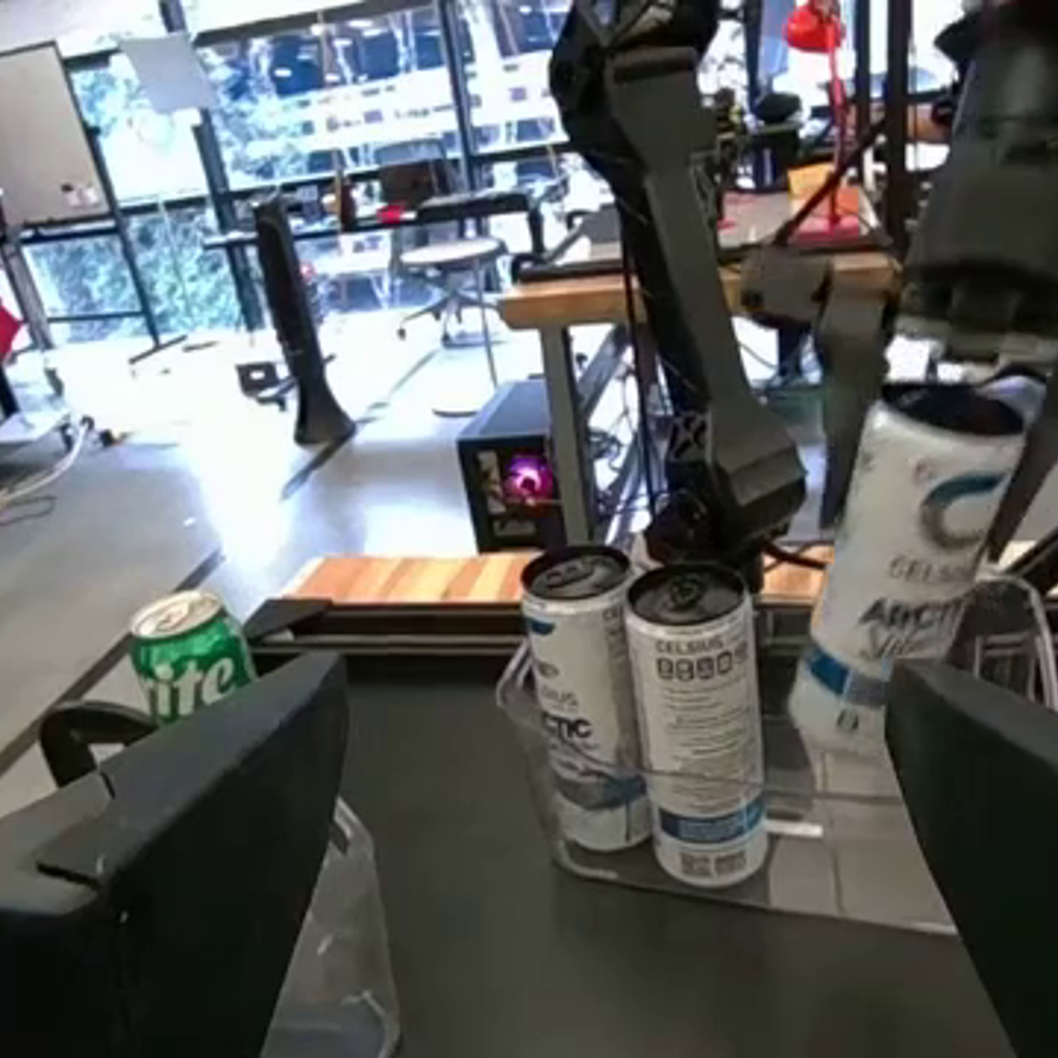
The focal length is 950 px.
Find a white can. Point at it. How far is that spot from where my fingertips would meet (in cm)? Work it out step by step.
Where the fingertips would meet: at (626, 704), depth: about 11.0 cm
White can: at (900, 559), depth: about 36.2 cm
Forward = object depth - fingertip depth = 36.2 - 11.0 = 25.2 cm
Right of the fingertips: about 12.8 cm
Down from the fingertips: about -1.1 cm
Straight-line distance = sqrt(forward^2 + right^2 + down^2) = sqrt(25.2^2 + 12.8^2 + (-1.1)^2) = 28.3 cm
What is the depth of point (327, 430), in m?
4.049
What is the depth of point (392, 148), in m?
4.509
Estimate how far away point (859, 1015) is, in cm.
40.8
